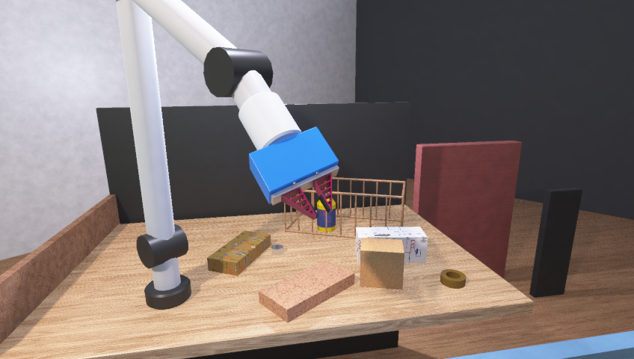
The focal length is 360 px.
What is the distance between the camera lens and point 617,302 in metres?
1.902

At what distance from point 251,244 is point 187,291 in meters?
0.233

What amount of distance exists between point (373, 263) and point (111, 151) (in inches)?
37.06

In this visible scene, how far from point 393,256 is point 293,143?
435mm

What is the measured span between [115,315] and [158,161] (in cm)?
33.4

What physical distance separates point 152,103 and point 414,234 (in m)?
0.685

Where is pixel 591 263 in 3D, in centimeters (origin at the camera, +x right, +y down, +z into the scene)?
(178.8, 54.7, 232.0)

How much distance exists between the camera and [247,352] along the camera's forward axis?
1.464 metres

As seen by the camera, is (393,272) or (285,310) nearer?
(285,310)

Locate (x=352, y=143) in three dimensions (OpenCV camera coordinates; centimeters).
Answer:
(13.2, -13.5, 132.6)

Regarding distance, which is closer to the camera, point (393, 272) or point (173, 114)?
point (393, 272)

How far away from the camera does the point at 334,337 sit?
697 mm

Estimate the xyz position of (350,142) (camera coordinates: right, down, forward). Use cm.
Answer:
(12.4, -13.7, 132.4)

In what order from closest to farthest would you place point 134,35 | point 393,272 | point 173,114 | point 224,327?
point 134,35 < point 224,327 < point 393,272 < point 173,114

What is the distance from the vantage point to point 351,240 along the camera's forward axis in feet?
3.537

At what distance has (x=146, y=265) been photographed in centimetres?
73.6

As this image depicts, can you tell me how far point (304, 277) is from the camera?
0.809 m

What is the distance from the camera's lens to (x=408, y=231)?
953 mm

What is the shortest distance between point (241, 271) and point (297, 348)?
0.781 meters

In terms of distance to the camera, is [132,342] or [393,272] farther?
[393,272]

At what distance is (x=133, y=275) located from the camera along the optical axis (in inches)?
34.95

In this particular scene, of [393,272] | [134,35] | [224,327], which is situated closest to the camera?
[134,35]

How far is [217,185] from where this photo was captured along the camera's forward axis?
127.6cm
